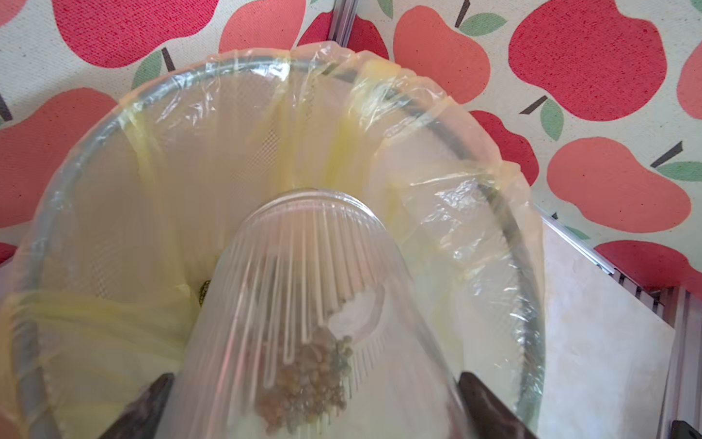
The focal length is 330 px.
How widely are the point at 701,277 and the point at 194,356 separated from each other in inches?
30.54

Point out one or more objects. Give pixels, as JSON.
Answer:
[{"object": "wide ribbed jar", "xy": [312, 248]}]

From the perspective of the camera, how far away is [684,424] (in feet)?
1.59

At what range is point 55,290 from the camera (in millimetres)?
121

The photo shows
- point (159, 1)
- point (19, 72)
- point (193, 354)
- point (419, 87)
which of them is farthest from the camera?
point (159, 1)

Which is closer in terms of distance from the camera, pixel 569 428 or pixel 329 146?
pixel 329 146

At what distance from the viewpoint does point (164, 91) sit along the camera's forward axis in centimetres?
16.0

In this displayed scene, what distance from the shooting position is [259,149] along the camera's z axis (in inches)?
8.45

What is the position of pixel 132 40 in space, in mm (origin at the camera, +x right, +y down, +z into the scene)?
(-236, -181, 320)

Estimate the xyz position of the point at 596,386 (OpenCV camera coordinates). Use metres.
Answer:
(0.324, 0.208, 0.482)

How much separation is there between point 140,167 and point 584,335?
1.947 feet

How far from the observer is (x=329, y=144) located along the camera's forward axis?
209 millimetres

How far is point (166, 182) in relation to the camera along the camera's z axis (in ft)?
0.60

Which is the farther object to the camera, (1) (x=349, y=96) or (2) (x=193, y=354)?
(1) (x=349, y=96)

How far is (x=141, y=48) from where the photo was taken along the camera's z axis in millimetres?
333

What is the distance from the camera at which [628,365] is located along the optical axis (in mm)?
513

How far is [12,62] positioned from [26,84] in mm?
21
